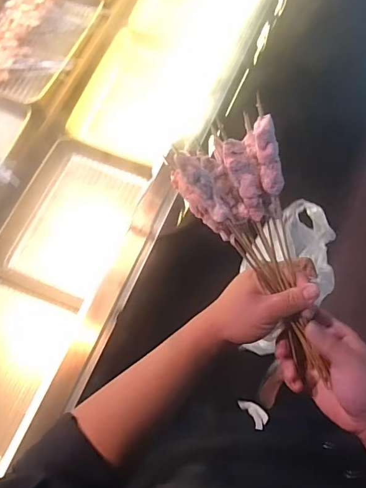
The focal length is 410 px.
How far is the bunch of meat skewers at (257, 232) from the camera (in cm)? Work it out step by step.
Edge pixels: (257, 99), (320, 379)
Real size ≈ 29.2 cm
Apparent size = sqrt((320 - 257)^2 + (379 - 99)^2) = 287 px
Depth = focal length * real size / apparent size = 410 * 29.2 / 287 = 41.7 cm
